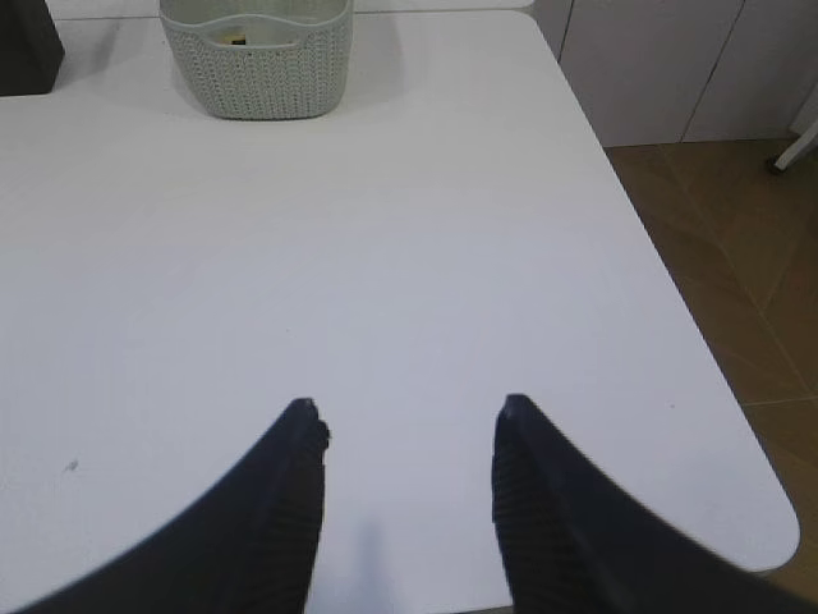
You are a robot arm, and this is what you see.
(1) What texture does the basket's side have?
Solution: It has a woven-looking texture all over.
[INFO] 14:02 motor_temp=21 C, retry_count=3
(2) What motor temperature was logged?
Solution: The logged motor temperature was 21 C.
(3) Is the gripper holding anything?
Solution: No, nothing is visible between the gripper's fingers.
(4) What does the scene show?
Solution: A mostly empty white tabletop is seen from above, with two dark gripper fingers reaching in from the bottom. A grey basket sits at the far edge, with a dark object in the top left corner. Brown flooring is visible to the right of the table.
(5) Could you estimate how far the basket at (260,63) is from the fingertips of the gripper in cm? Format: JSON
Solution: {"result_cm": 44.2}
